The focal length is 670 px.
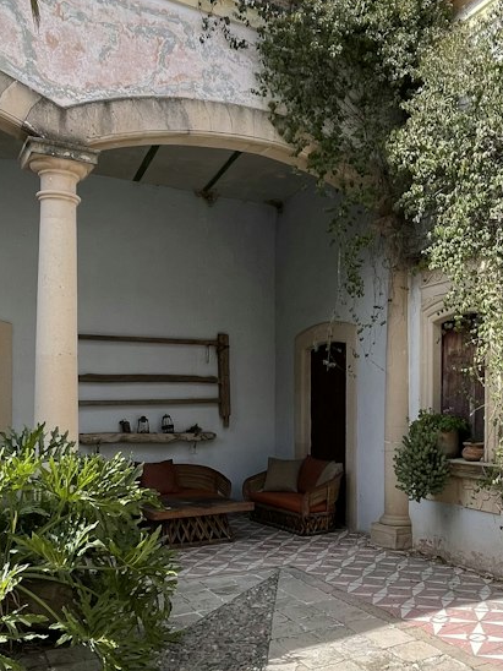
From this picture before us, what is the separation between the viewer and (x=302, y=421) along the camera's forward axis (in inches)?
353

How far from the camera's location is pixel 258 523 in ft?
26.8

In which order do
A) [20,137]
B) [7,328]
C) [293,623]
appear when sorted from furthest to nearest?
1. [7,328]
2. [20,137]
3. [293,623]

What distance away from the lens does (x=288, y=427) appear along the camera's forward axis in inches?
364

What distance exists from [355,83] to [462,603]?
4.53 m

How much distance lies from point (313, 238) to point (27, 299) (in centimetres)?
362

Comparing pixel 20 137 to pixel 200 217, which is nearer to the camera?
pixel 20 137

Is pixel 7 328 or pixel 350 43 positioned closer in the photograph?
pixel 350 43

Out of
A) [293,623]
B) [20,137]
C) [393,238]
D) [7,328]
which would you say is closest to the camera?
[293,623]

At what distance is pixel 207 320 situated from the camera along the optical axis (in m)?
9.51

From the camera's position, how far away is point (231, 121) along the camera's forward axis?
6.00 meters

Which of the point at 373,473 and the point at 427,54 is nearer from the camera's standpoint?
the point at 427,54

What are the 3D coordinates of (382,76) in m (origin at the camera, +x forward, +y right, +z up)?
(6.17, 1.22, 2.28)

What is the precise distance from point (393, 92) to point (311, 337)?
3.39 metres

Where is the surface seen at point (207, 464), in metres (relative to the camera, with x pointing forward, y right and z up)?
(9.13, -0.55, -1.81)

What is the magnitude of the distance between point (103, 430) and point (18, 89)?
4630mm

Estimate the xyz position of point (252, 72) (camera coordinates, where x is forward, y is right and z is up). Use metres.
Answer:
(6.14, 0.06, 2.24)

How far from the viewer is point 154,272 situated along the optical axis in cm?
926

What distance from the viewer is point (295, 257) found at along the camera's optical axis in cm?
939

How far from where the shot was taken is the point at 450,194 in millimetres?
5259

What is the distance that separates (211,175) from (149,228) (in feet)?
3.55

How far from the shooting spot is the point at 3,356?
8261 mm

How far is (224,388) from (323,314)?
1826 millimetres
